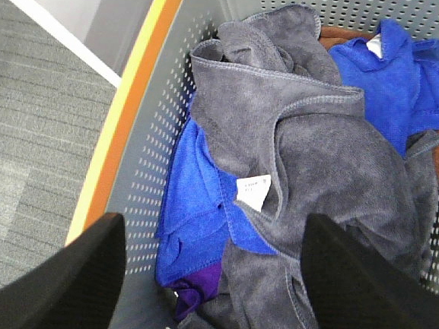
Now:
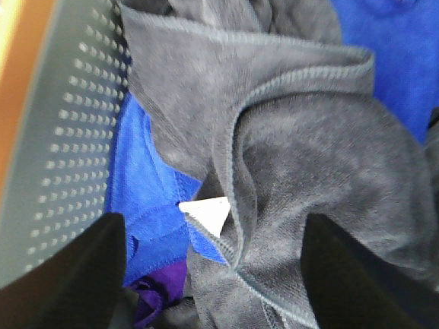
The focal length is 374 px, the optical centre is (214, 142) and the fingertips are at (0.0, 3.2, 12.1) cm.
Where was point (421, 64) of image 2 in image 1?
[398, 104]
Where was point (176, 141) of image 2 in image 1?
[227, 148]
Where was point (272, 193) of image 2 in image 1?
[297, 183]
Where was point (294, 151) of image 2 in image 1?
[311, 155]
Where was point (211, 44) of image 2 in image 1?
[256, 78]
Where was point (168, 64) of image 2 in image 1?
[226, 92]
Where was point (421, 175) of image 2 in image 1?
[402, 174]
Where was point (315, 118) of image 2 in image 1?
[325, 131]
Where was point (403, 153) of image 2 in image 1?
[387, 155]
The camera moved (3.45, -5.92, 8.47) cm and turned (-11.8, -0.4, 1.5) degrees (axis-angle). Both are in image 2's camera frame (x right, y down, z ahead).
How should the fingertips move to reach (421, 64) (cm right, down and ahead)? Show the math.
Same point in image 1: (398, 104)
Lens distortion: small
Without the rotation = (398, 104) rotated by (11.8, 0.4, -1.5) degrees = (408, 18)
Shift in y = 18 - 64 = -46 px
Pixels from centre = 18 - 142 = -124 px
Depth = (focal length * move down - pixels from centre * move ahead) / shift = (374 * (-5.92) - (-124) * 8.47) / (-46) = (-2214.08 - (-1050.28)) / (-46) = -1163.8 / (-46) = 25.3 cm
Right of the camera ≈ 13.8 cm
Down from the camera ≈ -5.1 cm
Offset = (right, down, depth) - fingertips = (13.8, -5.1, 25.3) - (0.0, 3.2, 12.1) = (13.8, -8.3, 13.2) cm
If I closed now, would that point be between the fingertips? no
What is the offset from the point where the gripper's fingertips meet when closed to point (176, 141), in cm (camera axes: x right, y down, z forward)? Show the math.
Same point in image 1: (227, 148)
Lens distortion: small
Without the rotation = (227, 148) rotated by (11.8, 0.4, -1.5) degrees = (229, 70)
Shift in y = 70 - 141 = -71 px
Pixels from centre = 70 - 142 = -72 px
Depth = (focal length * move down - pixels from centre * move ahead) / shift = (374 * (-5.92) - (-72) * 8.47) / (-71) = (-2214.08 - (-609.84)) / (-71) = -1604.24 / (-71) = 22.6 cm
Right of the camera = (x - centre x) * depth / focal length = (176 - 214) * 22.6 / 374 = -2.3 cm
Down from the camera = (y - centre y) * depth / focal length = (141 - 142) * 22.6 / 374 = -0.1 cm
Offset = (right, down, depth) - fingertips = (-2.3, -0.1, 22.6) - (0.0, 3.2, 12.1) = (-2.3, -3.3, 10.5) cm
If I closed now, would that point be between the fingertips? no
